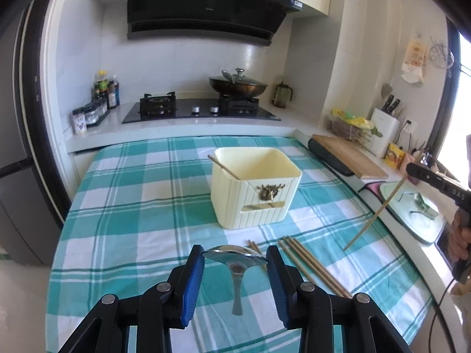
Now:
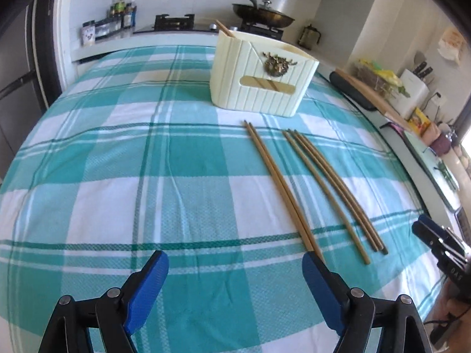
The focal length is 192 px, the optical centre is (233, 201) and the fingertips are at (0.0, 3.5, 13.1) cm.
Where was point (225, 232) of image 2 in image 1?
[254, 334]
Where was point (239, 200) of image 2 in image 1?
[259, 311]
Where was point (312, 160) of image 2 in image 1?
[303, 261]
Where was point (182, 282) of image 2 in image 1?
out of view
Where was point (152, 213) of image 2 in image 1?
[207, 333]
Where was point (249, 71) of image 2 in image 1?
[248, 201]
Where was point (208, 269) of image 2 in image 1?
out of view
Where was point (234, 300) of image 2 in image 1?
out of view
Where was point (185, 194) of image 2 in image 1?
[223, 316]
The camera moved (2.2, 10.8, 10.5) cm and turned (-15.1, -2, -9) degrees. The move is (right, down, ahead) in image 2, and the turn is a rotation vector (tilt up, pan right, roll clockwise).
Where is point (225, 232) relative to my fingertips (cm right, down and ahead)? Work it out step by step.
In image 1: (254, 334)
Lens distortion: too large to triangulate
Estimated depth ≈ 17.8 cm
Right of the camera = (x - centre x) × depth / focal length = (225 - 233) × 17.8 / 192 = -0.7 cm
Down from the camera = (y - centre y) × depth / focal length = (232 - 201) × 17.8 / 192 = 2.9 cm
From the fingertips = (right, down, depth) - fingertips = (-0.7, 2.9, 17.8) - (0.0, 3.5, 13.1) = (-0.7, -0.6, 4.7) cm
If I closed now, would that point be between the fingertips? no
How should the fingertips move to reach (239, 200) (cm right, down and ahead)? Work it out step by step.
In image 1: (259, 311)
Lens distortion: too large to triangulate
Estimated depth ≈ 20.1 cm
Right of the camera = (x - centre x) × depth / focal length = (239 - 233) × 20.1 / 192 = 0.6 cm
Down from the camera = (y - centre y) × depth / focal length = (200 - 201) × 20.1 / 192 = -0.1 cm
From the fingertips = (right, down, depth) - fingertips = (0.6, -0.1, 20.1) - (0.0, 3.5, 13.1) = (0.6, -3.6, 7.0) cm
If I closed now, would that point be between the fingertips? no
